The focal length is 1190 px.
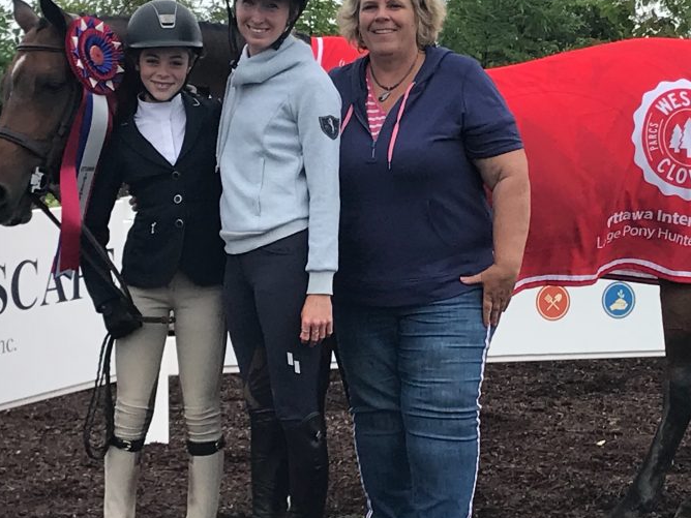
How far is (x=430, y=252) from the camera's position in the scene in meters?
3.34

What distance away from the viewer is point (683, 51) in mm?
4425

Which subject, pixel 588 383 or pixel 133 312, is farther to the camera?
pixel 588 383

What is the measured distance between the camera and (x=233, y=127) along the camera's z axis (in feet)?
10.8

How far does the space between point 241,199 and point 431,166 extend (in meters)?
0.53

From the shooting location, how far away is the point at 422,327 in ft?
11.1

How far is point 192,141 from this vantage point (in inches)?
135

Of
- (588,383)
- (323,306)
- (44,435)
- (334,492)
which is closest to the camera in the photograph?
(323,306)

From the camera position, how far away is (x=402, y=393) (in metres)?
3.49

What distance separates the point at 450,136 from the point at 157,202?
2.81 ft

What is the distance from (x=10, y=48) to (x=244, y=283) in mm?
6585

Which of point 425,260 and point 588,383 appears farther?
point 588,383

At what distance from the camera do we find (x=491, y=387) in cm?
675

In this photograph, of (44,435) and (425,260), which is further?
(44,435)

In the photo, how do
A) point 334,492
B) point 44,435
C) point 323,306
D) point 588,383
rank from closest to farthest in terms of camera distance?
point 323,306, point 334,492, point 44,435, point 588,383

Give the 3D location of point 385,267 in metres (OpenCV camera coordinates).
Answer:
(0.11, 0.02, 3.35)

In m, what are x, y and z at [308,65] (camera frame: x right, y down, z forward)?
(-0.10, -0.53, 3.26)

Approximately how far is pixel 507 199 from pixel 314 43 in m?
1.08

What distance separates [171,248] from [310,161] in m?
0.50

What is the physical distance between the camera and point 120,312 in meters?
3.42

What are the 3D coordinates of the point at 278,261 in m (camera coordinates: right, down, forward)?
(-0.18, 0.01, 3.22)

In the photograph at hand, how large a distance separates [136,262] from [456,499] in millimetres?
1164

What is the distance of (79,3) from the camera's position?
10.4 meters
